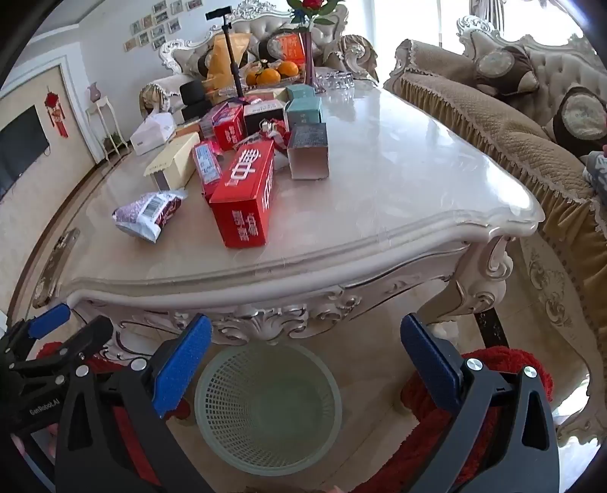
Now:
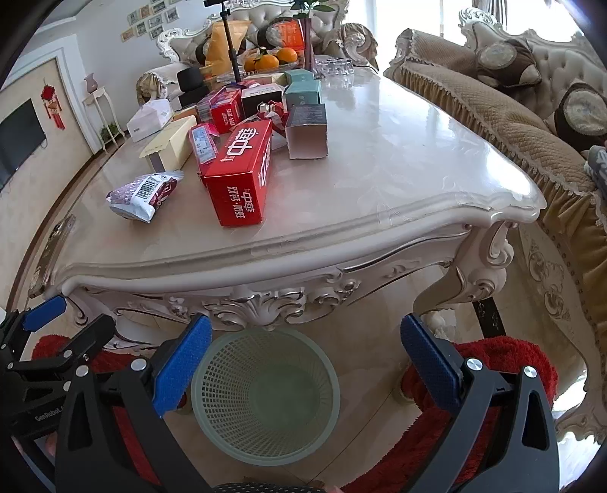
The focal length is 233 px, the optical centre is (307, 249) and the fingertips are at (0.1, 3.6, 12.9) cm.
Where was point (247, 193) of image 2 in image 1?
[251, 217]
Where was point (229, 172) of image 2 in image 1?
[234, 198]
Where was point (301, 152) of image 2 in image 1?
[303, 173]
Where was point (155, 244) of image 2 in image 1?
[161, 263]
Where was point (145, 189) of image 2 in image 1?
[151, 209]
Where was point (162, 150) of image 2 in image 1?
[166, 168]
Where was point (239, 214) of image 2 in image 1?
[243, 237]
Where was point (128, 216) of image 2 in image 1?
[134, 234]
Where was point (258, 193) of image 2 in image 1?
[261, 217]
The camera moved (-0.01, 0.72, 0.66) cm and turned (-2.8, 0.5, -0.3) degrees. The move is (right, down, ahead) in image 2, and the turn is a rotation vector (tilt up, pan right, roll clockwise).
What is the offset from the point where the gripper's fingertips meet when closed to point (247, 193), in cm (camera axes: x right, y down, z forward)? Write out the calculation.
Same point in image 1: (251, 217)
Lens distortion: too large to triangulate
Depth by eye ≈ 14.8 cm
Right of the camera ≈ -4.0 cm
Down from the camera ≈ -3.7 cm
From the fingertips = (right, down, depth) − fingertips = (-4.0, -3.7, 14.8) − (0.1, 3.6, 12.9) = (-4.1, -7.3, 1.9) cm
Between the fingers? no
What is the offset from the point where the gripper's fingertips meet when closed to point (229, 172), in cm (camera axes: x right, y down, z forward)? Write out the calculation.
Same point in image 1: (234, 198)
Lens distortion: too large to triangulate
Depth by eye ≈ 13.7 cm
Right of the camera ≈ -4.9 cm
Down from the camera ≈ -4.9 cm
From the fingertips = (right, down, depth) − fingertips = (-4.9, -4.9, 13.7) − (0.1, 3.6, 12.9) = (-5.0, -8.5, 0.8) cm
Between the fingers? no
